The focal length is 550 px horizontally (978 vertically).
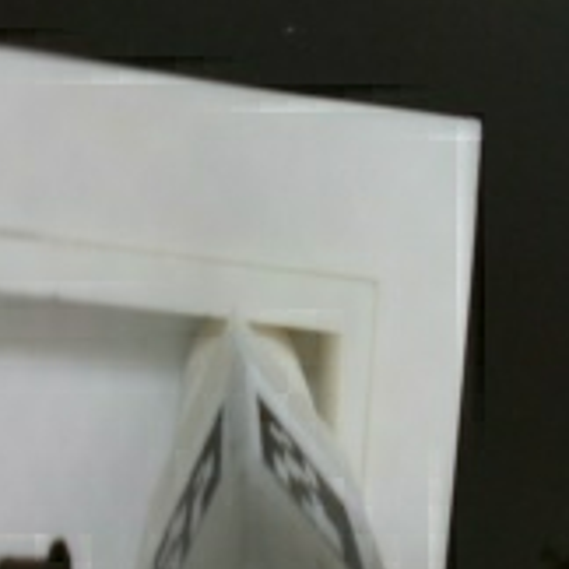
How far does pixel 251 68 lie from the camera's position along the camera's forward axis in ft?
0.463

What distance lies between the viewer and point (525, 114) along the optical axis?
151mm

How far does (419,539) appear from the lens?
0.128 m

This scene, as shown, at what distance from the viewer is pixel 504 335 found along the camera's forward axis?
0.515ft

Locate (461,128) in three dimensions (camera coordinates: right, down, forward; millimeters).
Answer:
(38, -19, 120)

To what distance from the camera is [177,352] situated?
144 millimetres

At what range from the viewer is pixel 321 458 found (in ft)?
0.349

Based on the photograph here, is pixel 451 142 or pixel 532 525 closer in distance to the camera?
pixel 451 142

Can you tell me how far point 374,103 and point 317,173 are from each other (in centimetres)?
3.6

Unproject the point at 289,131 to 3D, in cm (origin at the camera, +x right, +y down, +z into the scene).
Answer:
(0.1, -1.8, 11.5)

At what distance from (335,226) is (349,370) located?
1.8cm

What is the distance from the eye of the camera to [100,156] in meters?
0.111

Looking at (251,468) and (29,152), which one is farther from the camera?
(29,152)

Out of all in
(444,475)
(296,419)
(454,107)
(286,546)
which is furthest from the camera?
(454,107)

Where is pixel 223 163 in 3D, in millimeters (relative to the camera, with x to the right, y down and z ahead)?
(-13, -14, 114)

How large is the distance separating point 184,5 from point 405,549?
0.091 meters

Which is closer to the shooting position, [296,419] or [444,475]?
[296,419]

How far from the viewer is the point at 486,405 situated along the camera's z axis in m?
0.159

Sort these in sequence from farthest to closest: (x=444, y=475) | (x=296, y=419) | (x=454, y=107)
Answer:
1. (x=454, y=107)
2. (x=444, y=475)
3. (x=296, y=419)

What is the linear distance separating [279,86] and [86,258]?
55 millimetres

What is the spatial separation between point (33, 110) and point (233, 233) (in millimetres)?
42

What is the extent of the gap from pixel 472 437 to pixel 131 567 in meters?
0.097

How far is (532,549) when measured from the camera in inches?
6.51
